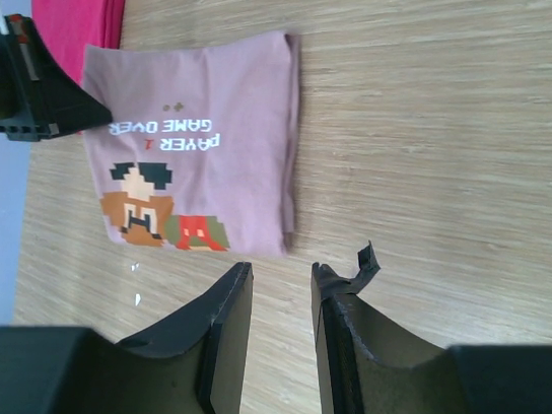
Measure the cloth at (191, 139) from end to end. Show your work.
Physical span ≈ 22.0 cm
Edges: (191, 50), (191, 249)
Span in pixels = 249 - 50 = 199 px
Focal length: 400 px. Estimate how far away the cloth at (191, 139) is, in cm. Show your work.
Distance = focal length * physical span / span in pixels = 400 * 22.0 / 199 = 44.2 cm
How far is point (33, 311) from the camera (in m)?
0.66
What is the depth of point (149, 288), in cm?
50.0
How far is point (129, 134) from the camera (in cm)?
42.7
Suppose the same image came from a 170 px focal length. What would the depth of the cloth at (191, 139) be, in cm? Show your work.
Distance = focal length * physical span / span in pixels = 170 * 22.0 / 199 = 18.8 cm
